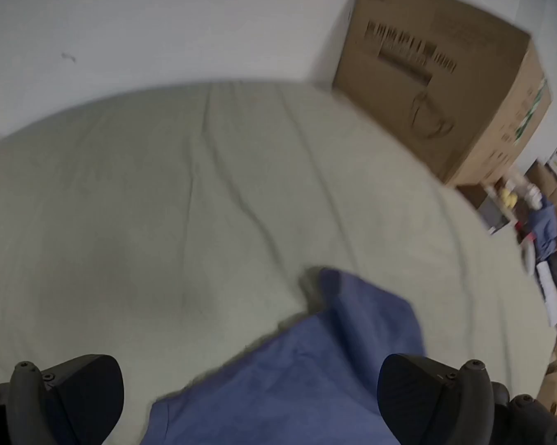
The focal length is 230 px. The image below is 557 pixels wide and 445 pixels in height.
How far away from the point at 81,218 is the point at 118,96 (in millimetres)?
495

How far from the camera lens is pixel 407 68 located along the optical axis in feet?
1.714

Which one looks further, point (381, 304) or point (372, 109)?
point (372, 109)

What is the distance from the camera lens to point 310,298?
0.855ft

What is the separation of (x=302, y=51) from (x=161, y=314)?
2.935ft

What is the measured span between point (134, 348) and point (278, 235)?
0.221 meters

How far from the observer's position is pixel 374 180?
1.447 ft

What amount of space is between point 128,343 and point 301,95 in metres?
0.745

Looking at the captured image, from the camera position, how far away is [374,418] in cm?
17.8

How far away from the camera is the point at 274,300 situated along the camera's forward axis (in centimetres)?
25.1

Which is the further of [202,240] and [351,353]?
[202,240]

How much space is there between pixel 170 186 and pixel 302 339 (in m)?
0.280

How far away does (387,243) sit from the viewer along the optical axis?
341 millimetres

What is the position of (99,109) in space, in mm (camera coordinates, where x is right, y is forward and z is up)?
(-474, 466, 327)

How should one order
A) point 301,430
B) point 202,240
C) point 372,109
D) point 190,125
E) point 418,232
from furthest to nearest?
point 372,109 → point 190,125 → point 418,232 → point 202,240 → point 301,430

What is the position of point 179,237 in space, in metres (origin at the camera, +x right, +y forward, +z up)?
(-0.124, 0.275, -0.018)

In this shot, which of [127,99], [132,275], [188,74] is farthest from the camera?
[188,74]

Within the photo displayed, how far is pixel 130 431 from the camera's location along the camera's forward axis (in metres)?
0.129

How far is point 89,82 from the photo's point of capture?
1.554ft

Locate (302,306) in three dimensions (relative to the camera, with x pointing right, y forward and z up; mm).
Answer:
(29, 252, -95)

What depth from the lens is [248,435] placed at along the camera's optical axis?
0.154 m

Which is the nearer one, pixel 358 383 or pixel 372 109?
pixel 358 383

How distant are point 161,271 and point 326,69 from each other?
92.1 centimetres
